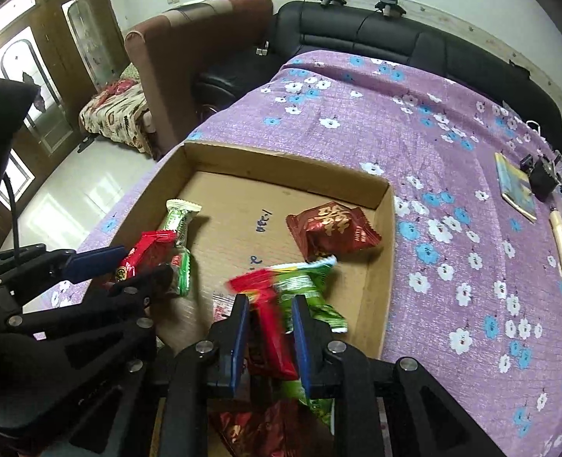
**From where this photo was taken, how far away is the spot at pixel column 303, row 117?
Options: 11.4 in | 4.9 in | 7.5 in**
11.4 in

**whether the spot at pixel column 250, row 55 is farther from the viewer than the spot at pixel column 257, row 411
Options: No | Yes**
Yes

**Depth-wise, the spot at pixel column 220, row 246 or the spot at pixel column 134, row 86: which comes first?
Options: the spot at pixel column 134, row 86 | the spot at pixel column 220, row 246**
the spot at pixel column 220, row 246

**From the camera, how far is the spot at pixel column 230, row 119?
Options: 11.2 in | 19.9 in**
11.2 in

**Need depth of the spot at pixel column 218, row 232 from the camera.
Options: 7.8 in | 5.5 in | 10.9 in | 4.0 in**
7.8 in

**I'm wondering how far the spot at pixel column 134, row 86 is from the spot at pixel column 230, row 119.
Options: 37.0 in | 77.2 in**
77.2 in

